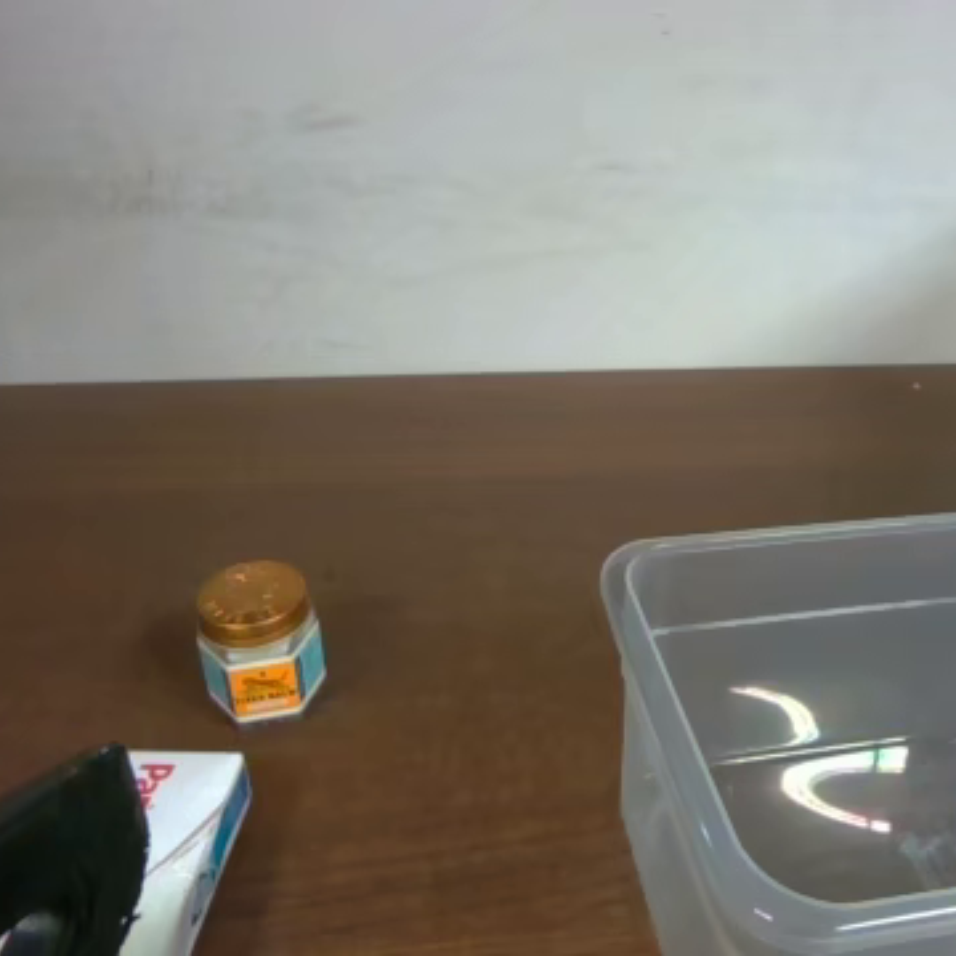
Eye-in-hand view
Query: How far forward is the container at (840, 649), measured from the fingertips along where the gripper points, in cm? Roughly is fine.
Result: 17 cm
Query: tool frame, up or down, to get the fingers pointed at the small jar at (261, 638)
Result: down
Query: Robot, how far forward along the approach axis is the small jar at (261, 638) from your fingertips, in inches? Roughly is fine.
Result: 7 in
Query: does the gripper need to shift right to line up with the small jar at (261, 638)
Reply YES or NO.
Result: NO
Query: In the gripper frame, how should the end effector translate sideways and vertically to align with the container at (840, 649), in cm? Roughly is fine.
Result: 9 cm to the right and 11 cm down
